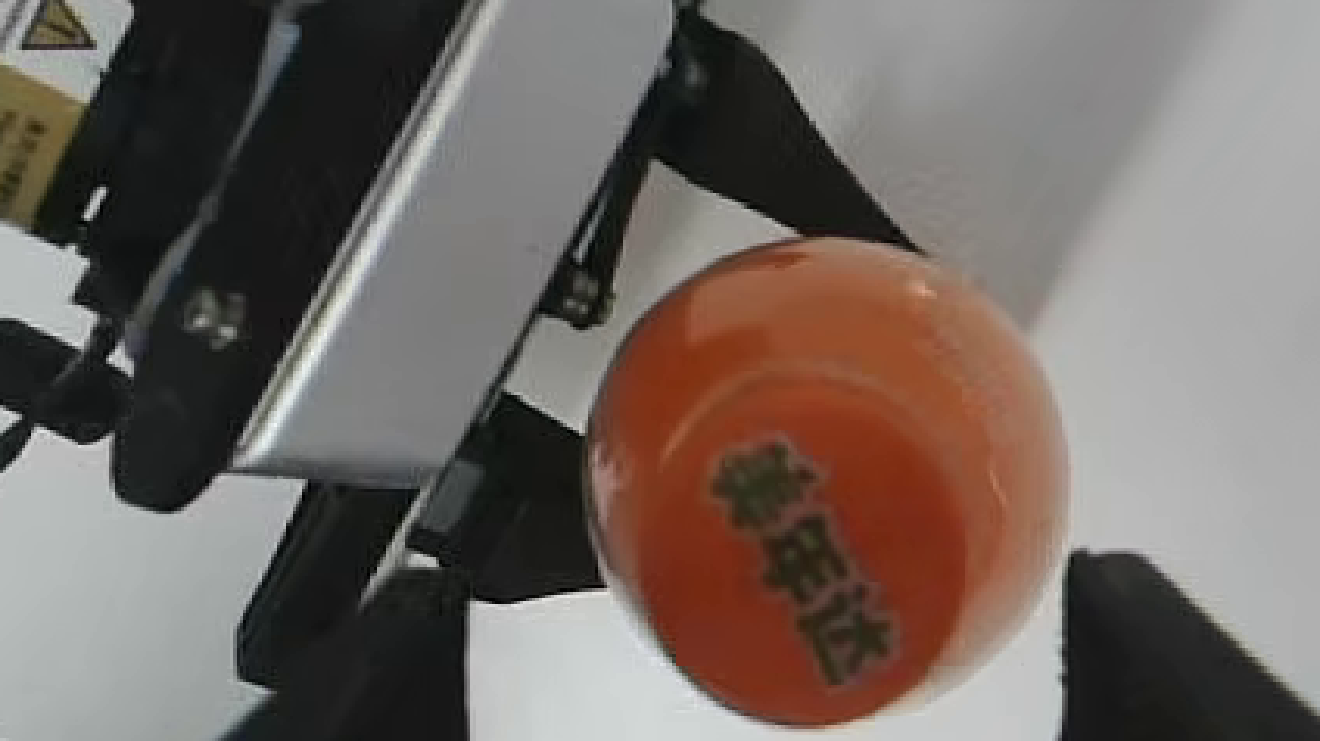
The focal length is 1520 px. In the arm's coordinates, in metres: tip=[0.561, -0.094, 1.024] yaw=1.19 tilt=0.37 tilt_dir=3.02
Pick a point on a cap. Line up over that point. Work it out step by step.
Cap: pixel (829, 481)
Where the gripper would land: (770, 672)
Gap right in the picture ≈ 0.005 m
Gap up in the picture ≈ 0.015 m
Picture right, in the arm's axes = (cos(yaw), sin(yaw)) = (cos(1.19), sin(1.19)) = (0.372, 0.928)
Picture up, in the arm's axes = (-sin(yaw), cos(yaw)) = (-0.928, 0.372)
Move = gap right × picture right + gap up × picture up = 0.005 × (0.372, 0.928) + 0.015 × (-0.928, 0.372) = (-0.012, 0.010) m
New position = tip + move = (0.561, -0.094) + (-0.012, 0.010) = (0.549, -0.084) m
Distance to move = √((-0.012)² + 0.010²) = 0.016 m
Already lined up (within 0.02 m)? 0.016 < 0.02, so yes
